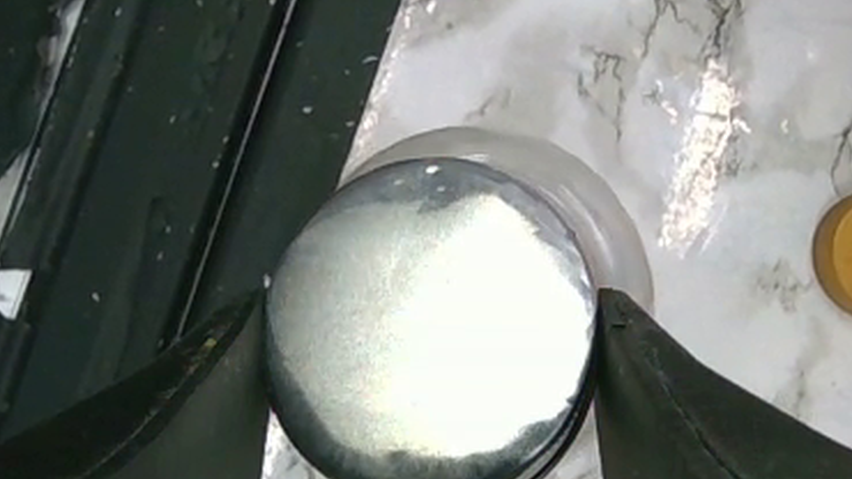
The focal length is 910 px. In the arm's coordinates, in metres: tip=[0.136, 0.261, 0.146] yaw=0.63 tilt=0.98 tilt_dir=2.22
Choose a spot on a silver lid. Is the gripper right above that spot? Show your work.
Silver lid: at (422, 385)
Where the gripper would land: (434, 315)
Error right in the picture ≈ -0.001 m
Error up in the picture ≈ -0.009 m
Picture right, in the arm's axes = (cos(yaw), sin(yaw)) = (cos(0.63), sin(0.63)) = (0.808, 0.589)
Picture up, in the arm's axes = (-sin(yaw), cos(yaw)) = (-0.589, 0.808)
Move = error right × picture right + error up × picture up = -0.001 × (0.808, 0.589) + (-0.009) × (-0.589, 0.808) = (0.004, -0.008) m
Target = tip + move = (0.136, 0.261) + (0.004, -0.008) = (0.140, 0.253) m
Length of the move = √(0.004² + (-0.008)²) = 0.009 m
Lined up (within 0.02 m)? 0.009 < 0.02, so yes
